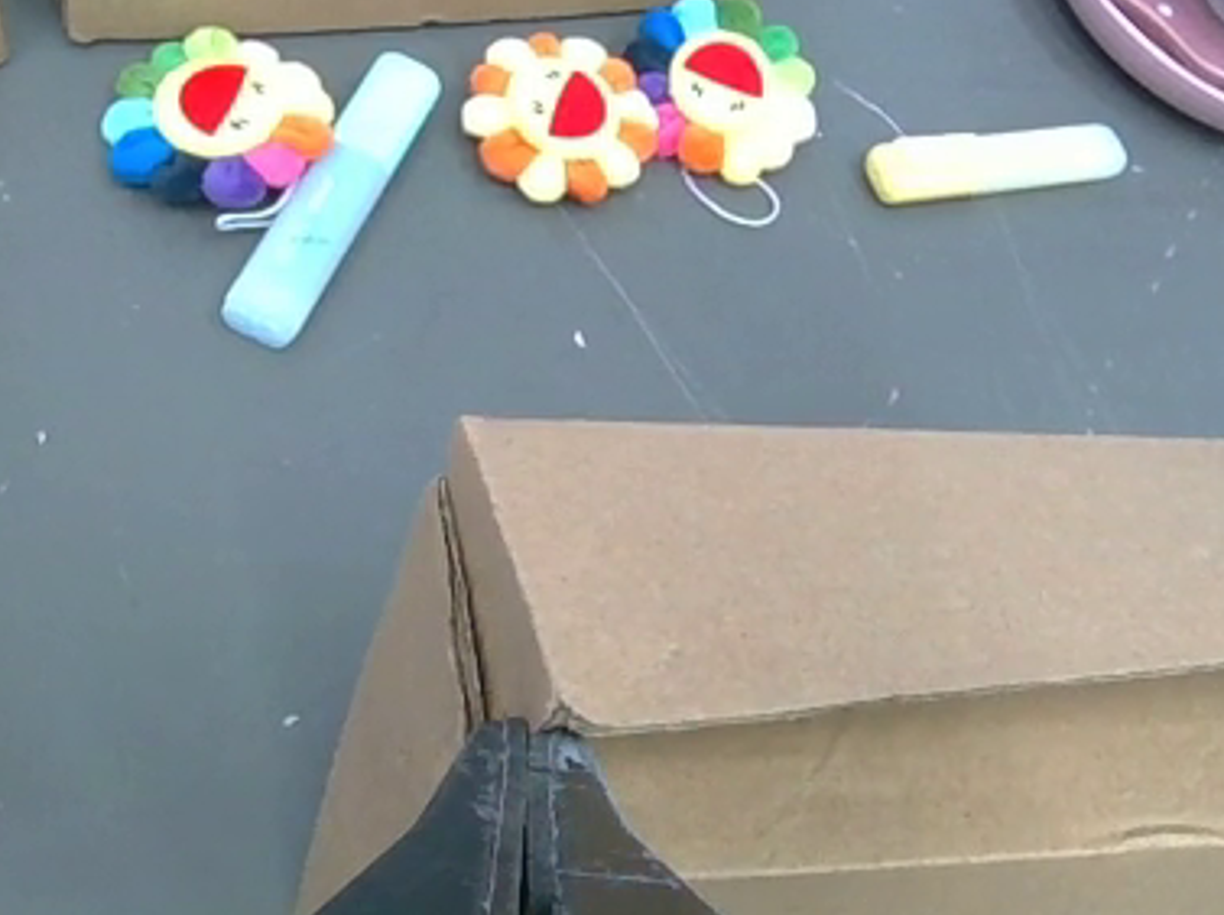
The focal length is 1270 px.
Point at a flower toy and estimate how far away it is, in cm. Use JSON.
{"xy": [556, 111], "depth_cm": 42.5}
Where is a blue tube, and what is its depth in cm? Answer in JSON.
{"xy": [290, 267], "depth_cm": 37.9}
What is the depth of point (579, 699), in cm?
13.5
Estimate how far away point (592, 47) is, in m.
0.44
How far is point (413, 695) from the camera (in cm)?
18.3
